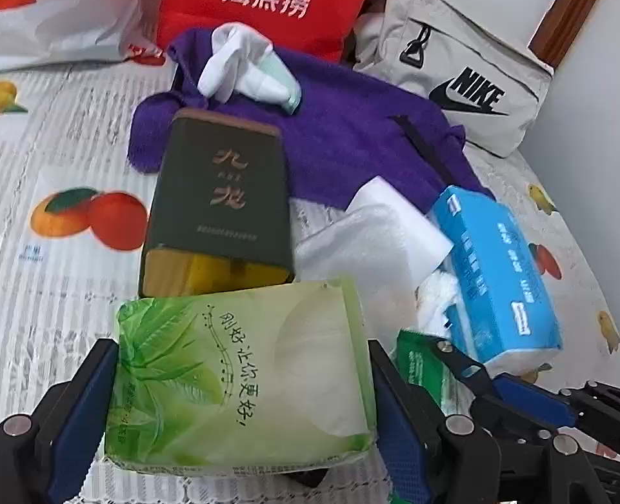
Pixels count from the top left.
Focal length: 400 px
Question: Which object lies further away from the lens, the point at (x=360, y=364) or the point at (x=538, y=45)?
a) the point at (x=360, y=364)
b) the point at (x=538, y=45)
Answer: b

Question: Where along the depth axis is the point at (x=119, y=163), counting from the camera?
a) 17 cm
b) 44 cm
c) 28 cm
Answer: c

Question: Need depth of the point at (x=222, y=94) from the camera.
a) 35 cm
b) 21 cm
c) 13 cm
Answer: a

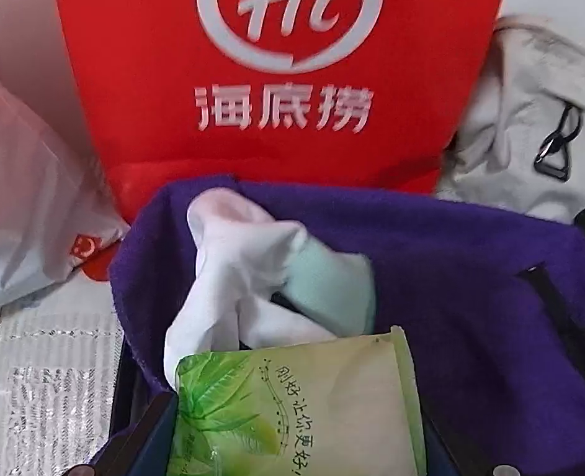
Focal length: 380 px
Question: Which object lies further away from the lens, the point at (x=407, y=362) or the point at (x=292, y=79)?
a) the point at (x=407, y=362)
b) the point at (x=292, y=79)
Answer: b

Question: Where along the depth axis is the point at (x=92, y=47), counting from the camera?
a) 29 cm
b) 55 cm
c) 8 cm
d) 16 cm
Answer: d

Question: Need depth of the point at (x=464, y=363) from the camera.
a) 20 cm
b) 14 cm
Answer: a

